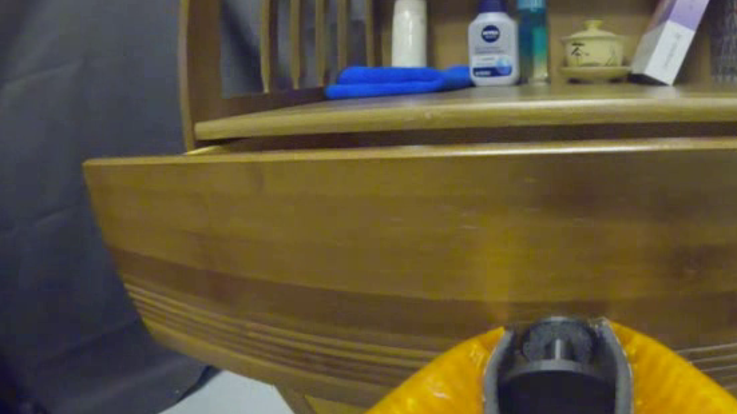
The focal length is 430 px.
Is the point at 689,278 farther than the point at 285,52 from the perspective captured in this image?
No

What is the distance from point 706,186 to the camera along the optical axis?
118mm

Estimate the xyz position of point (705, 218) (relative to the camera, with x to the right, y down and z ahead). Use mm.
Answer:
(120, 8, 122)

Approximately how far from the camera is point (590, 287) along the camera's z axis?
149 millimetres

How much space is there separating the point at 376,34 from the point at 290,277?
1.560 feet

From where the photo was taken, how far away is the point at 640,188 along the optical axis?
0.130 meters

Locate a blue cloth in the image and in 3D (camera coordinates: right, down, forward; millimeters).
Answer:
[399, 80], at (27, -152, 444)

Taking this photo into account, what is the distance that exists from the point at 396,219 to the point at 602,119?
0.118 meters

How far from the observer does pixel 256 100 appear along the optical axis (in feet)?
1.261

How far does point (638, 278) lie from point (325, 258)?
0.442 feet

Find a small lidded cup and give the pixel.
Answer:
(593,50)

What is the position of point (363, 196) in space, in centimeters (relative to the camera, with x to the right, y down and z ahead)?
(-0.2, -0.5, 17.8)

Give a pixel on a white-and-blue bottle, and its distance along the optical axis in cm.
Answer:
(492,42), 47.6 cm

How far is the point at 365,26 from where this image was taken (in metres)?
0.555

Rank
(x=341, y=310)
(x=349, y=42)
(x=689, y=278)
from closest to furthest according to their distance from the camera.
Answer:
(x=689, y=278) < (x=341, y=310) < (x=349, y=42)

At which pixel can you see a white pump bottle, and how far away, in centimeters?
(409, 22), 50.7 centimeters

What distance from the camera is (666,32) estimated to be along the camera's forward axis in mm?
284

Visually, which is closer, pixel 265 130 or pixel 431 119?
pixel 431 119

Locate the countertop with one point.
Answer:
[578, 103]

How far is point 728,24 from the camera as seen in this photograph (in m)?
0.308

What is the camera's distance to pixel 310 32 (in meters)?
0.465

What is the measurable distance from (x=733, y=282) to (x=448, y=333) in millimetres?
125
